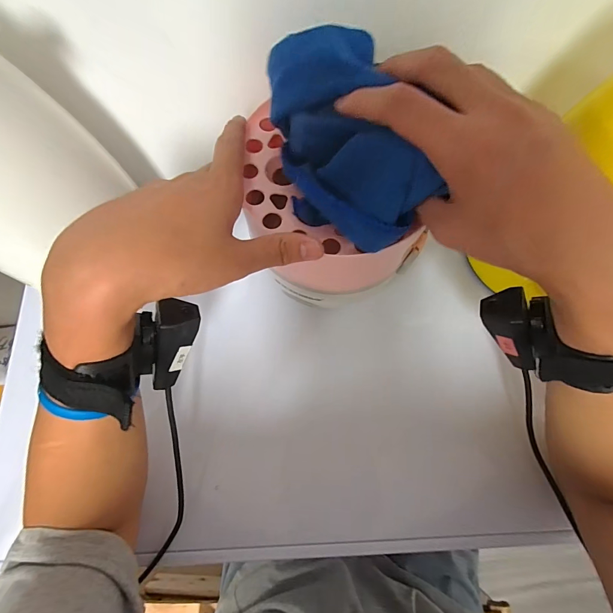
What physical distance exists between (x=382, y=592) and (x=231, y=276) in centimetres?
43.4

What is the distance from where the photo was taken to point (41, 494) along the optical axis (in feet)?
0.77

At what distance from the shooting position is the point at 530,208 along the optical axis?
0.18 meters

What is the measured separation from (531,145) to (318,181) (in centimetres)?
12.6

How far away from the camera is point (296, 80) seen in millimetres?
228

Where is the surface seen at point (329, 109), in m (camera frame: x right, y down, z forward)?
(0.015, -0.129, 0.224)

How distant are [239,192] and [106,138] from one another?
0.22 meters

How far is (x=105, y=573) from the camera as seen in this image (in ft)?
0.79

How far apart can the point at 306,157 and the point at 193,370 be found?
0.26 meters

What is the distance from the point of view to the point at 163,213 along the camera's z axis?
192 millimetres

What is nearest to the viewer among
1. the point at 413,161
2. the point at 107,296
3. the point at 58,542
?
the point at 107,296

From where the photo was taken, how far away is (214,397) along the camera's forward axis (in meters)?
0.38

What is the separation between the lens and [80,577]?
0.23 meters

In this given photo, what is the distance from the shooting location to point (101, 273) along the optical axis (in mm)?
172

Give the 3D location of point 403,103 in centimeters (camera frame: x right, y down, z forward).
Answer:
(5.2, -10.9, 18.3)

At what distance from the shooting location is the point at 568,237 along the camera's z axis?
0.18 metres

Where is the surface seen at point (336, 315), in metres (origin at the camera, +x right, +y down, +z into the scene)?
(0.037, 0.011, 0.414)

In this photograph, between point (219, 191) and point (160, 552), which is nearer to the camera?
point (219, 191)

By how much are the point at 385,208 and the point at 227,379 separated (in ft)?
0.86

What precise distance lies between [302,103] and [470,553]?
584 millimetres

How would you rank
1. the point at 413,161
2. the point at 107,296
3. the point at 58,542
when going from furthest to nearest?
the point at 58,542 > the point at 413,161 > the point at 107,296

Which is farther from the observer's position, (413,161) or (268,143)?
(268,143)

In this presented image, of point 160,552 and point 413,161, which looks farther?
point 160,552
